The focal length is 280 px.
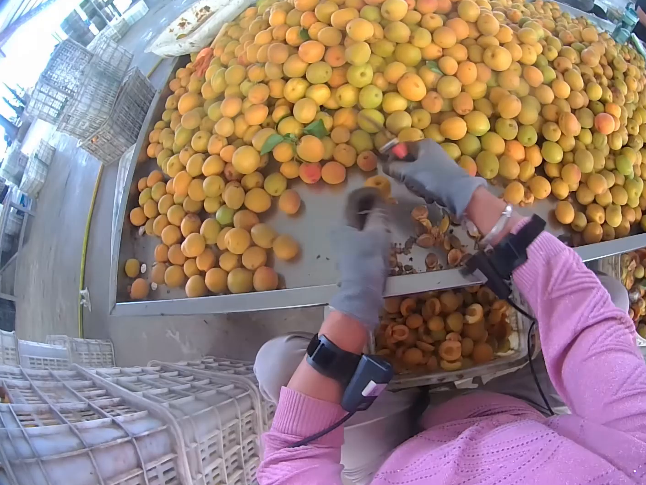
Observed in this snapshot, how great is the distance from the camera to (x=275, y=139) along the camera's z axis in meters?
0.452

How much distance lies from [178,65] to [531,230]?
1007mm

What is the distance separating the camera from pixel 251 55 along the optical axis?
455mm

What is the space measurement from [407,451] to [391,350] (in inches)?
12.30

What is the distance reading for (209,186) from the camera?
0.466 meters

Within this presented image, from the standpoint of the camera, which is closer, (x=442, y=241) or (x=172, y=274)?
(x=442, y=241)

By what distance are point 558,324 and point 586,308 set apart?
1.48 inches

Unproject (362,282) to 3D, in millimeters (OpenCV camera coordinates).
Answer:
(40, 40, 282)

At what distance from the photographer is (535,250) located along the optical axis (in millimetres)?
236

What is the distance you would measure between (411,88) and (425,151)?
146mm

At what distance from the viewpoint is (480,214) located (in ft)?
0.943

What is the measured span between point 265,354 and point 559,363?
1.200ft

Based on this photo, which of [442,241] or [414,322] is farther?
[414,322]

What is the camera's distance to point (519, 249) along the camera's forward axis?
254 millimetres

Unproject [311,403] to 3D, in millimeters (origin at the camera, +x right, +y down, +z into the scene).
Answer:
(-17, 176, 272)

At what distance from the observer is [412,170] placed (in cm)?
33.4

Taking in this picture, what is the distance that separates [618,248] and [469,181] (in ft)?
1.238

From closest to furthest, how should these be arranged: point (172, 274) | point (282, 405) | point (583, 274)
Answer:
point (583, 274)
point (282, 405)
point (172, 274)

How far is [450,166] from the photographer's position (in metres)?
0.306

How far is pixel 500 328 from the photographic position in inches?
22.24

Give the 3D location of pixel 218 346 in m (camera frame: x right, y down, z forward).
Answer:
(-0.378, 0.359, 0.901)

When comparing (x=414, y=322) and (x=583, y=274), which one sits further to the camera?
(x=414, y=322)

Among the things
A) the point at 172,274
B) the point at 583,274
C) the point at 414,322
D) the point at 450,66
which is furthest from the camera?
the point at 414,322
